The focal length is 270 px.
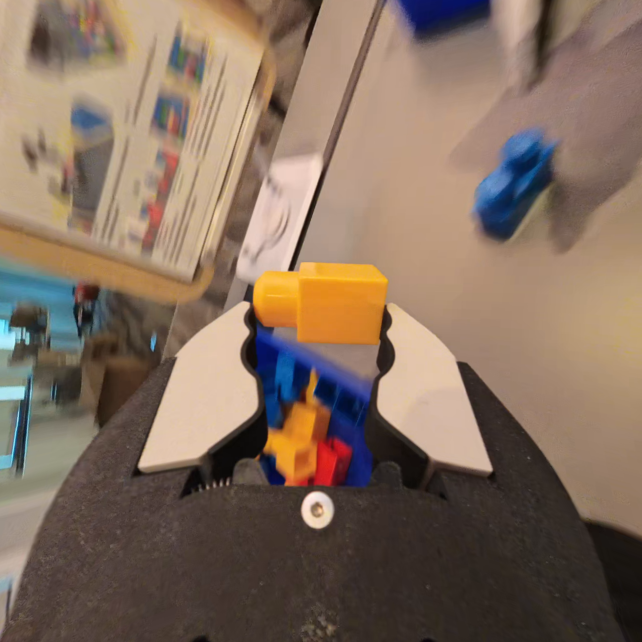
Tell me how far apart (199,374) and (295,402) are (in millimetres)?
256

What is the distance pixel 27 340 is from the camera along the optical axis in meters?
4.41

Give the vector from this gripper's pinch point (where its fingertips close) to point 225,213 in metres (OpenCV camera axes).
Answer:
(-0.119, -0.127, 0.195)

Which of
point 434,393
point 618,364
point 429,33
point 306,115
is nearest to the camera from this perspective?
point 434,393

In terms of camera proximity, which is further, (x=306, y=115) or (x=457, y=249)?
(x=306, y=115)

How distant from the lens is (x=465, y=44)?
31.1 cm

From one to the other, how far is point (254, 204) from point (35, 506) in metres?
2.94

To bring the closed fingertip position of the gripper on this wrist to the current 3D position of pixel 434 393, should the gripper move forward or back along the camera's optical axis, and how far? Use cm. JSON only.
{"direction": "back", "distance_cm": 6.6}

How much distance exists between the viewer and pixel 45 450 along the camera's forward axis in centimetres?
307.1

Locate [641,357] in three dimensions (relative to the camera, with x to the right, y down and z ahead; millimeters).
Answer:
(224, 26, 188)

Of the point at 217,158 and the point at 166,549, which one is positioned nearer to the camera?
the point at 166,549

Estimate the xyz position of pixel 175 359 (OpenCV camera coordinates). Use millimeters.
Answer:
(-48, 13, 89)

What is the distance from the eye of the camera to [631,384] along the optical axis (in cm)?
19.0

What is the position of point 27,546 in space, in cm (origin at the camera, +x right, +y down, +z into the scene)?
(-236.8, 182.3, 217.4)

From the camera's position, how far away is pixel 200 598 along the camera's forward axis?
39 mm

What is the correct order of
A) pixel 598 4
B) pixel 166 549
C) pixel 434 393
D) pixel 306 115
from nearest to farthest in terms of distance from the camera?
pixel 166 549 < pixel 434 393 < pixel 598 4 < pixel 306 115

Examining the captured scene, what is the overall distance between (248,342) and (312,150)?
477 mm

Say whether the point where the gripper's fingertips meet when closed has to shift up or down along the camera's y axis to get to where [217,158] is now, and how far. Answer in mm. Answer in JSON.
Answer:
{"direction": "up", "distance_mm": 194}

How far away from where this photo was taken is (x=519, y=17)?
12.8cm

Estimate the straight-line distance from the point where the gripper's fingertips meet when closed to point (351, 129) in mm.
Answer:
394

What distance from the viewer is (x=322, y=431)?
34.0 centimetres

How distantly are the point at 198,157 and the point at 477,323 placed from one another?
0.37 meters

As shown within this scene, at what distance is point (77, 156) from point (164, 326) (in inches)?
114.39

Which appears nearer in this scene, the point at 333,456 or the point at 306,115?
the point at 333,456

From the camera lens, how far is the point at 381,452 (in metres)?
0.07

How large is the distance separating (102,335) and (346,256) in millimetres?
4860

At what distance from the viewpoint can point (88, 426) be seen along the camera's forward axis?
141.88 inches
